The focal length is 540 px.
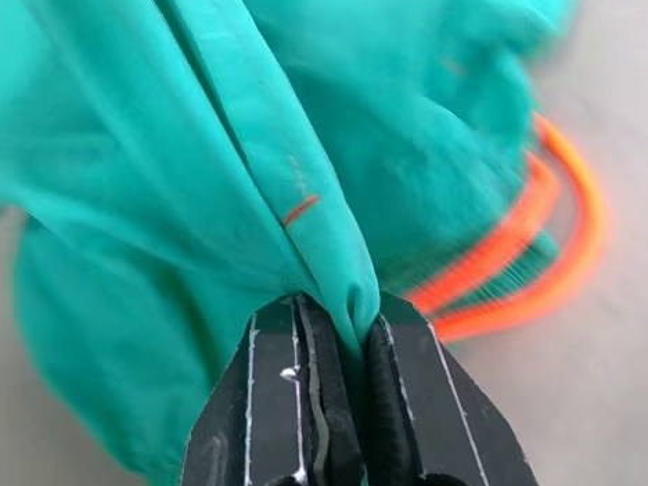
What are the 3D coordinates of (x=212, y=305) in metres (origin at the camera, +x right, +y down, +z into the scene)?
(-0.023, 0.013, 0.110)

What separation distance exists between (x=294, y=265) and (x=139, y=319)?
5.4 cm

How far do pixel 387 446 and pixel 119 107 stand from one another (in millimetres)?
79

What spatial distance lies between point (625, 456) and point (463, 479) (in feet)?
0.39

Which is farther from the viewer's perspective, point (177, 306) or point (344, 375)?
point (177, 306)

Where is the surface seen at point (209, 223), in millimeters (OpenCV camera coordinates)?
(-21, -3, 98)

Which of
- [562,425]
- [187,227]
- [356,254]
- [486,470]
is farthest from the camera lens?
[562,425]

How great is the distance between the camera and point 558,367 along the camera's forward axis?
0.15m

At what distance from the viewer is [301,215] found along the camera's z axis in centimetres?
8.2

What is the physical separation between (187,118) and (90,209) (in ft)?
0.13

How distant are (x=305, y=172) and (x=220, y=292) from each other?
36mm

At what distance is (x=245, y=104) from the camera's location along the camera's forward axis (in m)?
0.09

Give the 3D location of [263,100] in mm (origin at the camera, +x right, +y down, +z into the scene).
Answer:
(-10, -23, 87)

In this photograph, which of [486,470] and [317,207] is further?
[317,207]

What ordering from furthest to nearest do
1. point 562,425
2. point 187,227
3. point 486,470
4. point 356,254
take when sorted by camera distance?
1. point 562,425
2. point 187,227
3. point 356,254
4. point 486,470

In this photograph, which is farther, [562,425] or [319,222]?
[562,425]

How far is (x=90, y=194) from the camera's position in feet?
0.38

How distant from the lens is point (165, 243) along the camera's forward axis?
10.9 cm

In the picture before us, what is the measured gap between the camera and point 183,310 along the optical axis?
11.5 cm

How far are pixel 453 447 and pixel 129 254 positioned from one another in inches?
3.20

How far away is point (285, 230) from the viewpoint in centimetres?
8.2

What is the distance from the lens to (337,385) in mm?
67

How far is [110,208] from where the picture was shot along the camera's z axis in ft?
0.37
